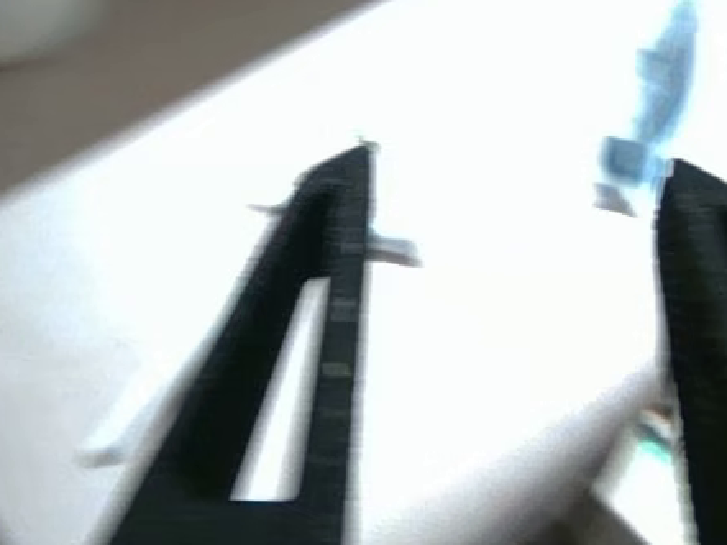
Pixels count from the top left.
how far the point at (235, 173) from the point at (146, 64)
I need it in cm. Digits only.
7.1

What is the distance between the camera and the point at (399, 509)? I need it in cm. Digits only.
34.6

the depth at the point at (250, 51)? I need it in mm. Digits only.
457

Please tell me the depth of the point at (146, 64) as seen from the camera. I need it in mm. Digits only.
449

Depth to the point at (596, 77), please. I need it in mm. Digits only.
457

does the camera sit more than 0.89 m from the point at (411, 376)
No.

